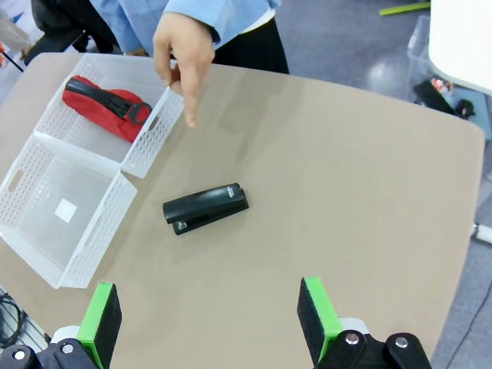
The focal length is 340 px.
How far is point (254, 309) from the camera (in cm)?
42.7
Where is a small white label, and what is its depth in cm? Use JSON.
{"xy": [66, 209], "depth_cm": 61.8}
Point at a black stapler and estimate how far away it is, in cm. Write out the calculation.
Location: (192, 211)
Edges: (167, 220), (244, 194)
Size in the image = √((244 - 167)² + (220 - 194)²) = 81 px
Real size ≈ 11.3 cm
Depth = focal length · real size / size in the image = 340 · 11.3 / 81 = 47.4 cm
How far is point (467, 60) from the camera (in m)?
0.44
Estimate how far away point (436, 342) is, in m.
0.32
